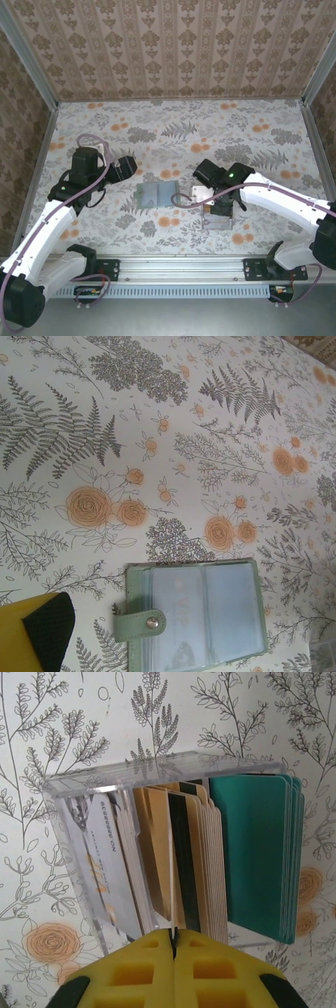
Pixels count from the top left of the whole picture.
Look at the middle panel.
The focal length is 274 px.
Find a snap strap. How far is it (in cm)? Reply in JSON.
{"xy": [138, 623], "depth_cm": 23.2}
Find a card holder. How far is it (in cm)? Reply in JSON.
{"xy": [197, 612], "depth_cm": 27.4}
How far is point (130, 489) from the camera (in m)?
0.282
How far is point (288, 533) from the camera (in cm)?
38.3
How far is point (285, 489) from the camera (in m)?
0.404
